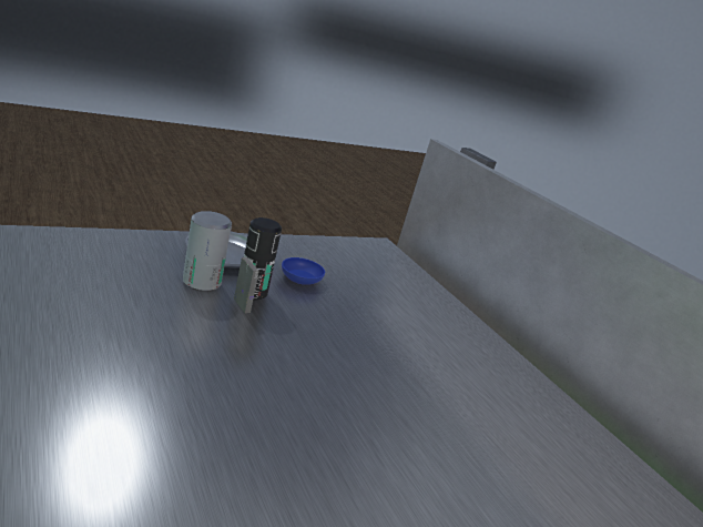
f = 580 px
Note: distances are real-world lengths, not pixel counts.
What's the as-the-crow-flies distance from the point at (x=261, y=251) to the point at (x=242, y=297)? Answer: ~8.2 cm
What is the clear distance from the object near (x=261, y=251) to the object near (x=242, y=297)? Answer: ~0.7 cm
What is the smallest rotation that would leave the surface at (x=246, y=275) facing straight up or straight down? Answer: ~89°
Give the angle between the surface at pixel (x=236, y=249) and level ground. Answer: ~2°
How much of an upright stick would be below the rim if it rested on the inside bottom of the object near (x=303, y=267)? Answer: ~2.0 cm
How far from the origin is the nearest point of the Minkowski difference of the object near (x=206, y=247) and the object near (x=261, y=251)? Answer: ~2.9 cm
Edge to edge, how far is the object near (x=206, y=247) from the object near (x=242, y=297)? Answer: ~3.6 cm
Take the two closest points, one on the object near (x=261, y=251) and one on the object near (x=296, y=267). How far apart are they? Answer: ~5.7 cm
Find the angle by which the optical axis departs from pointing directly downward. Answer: ~66°
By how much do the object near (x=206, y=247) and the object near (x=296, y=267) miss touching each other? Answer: ~12.1 cm
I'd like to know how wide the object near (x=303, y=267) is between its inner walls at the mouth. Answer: ~7.9 cm
